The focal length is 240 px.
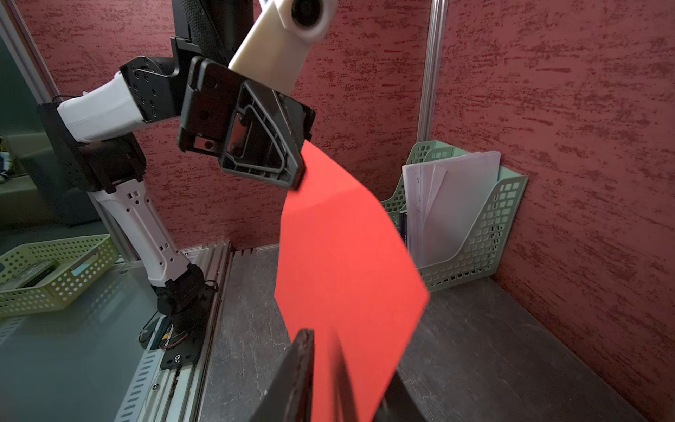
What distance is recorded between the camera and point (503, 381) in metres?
0.432

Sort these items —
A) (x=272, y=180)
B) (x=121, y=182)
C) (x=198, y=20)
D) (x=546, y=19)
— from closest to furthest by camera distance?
(x=272, y=180) → (x=198, y=20) → (x=121, y=182) → (x=546, y=19)

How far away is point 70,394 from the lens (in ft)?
1.463

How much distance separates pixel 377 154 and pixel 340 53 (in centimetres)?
32.0

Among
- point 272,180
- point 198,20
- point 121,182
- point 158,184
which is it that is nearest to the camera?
point 272,180

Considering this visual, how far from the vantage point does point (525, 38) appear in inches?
19.07

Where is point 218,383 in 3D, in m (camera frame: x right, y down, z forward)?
(-0.220, 0.315, 0.453)

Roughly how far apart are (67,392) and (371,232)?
0.716 m

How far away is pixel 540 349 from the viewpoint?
477 millimetres

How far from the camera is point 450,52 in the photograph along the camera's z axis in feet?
2.254

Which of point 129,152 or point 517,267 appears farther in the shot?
point 517,267

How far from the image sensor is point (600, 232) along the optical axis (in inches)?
16.47

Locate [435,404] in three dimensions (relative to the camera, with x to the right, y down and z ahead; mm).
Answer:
(176, 319, 408)

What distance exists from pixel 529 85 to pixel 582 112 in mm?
116

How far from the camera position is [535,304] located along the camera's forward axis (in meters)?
0.555

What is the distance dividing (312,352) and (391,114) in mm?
816

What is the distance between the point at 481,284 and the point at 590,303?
20.2 cm

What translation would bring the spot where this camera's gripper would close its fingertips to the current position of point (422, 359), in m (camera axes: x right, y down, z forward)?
(0.178, 0.233, 0.376)

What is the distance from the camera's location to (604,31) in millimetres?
374

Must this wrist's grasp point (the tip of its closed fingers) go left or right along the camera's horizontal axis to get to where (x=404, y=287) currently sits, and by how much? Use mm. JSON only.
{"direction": "right", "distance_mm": 18}

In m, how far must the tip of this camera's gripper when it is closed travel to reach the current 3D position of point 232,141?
0.145

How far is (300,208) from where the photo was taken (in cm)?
13.8

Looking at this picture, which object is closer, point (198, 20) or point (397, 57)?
point (198, 20)

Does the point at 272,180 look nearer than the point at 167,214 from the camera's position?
Yes

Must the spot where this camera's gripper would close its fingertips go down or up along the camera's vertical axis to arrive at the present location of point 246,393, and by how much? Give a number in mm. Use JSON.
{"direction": "down", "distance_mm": 271}

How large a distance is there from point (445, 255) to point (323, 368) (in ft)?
1.945

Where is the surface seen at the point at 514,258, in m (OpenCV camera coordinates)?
(0.454, 0.121, 0.590)
